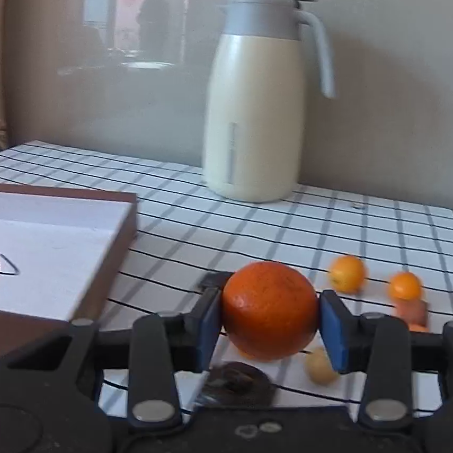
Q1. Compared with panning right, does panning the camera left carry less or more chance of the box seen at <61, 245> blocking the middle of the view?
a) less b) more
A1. b

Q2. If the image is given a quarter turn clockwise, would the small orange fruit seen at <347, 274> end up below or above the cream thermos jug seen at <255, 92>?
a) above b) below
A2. b

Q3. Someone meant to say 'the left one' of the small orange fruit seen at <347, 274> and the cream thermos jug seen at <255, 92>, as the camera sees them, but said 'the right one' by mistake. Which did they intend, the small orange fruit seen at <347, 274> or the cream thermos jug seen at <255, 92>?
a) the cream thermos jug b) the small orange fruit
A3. a

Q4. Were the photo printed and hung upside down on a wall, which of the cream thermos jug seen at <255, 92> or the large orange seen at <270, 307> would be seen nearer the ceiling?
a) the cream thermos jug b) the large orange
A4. b

